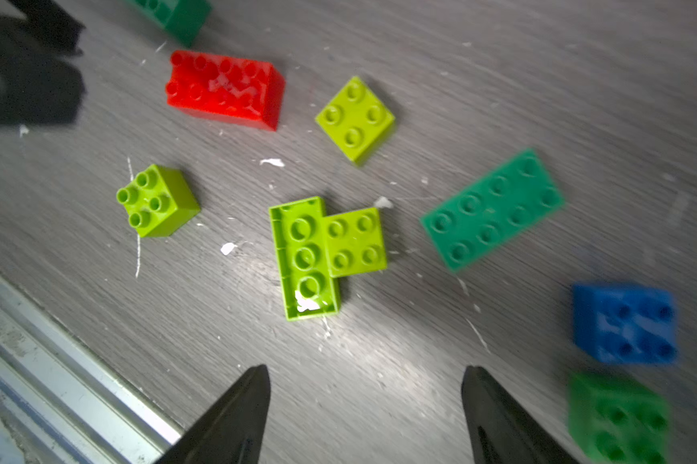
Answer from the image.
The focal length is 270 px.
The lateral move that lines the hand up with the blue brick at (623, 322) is 11.5 cm right.
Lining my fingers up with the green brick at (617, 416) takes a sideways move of 11.4 cm right.
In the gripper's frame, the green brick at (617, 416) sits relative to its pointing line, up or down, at 4.3 cm down.
